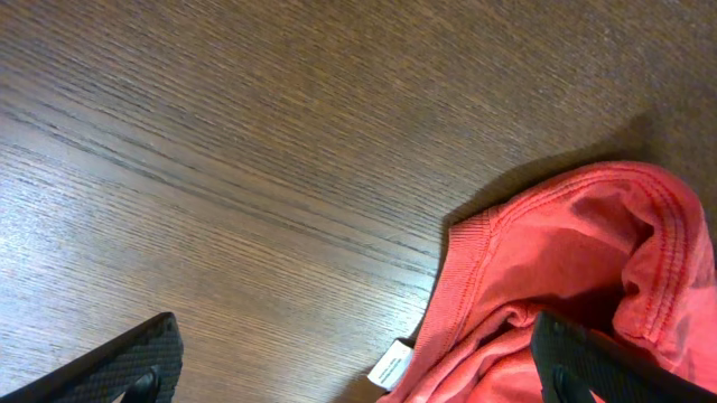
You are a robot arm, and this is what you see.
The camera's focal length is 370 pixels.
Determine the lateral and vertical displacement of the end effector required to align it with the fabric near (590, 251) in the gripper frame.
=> It's 11.8 cm to the right and 3.0 cm down in the gripper's frame.
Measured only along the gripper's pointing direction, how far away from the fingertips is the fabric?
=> 8.3 cm forward.
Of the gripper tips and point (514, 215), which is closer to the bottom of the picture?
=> The gripper tips are closer to the bottom edge than point (514, 215).
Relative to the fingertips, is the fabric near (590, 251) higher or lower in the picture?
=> In the picture, the fabric near (590, 251) appears higher than the fingertips.
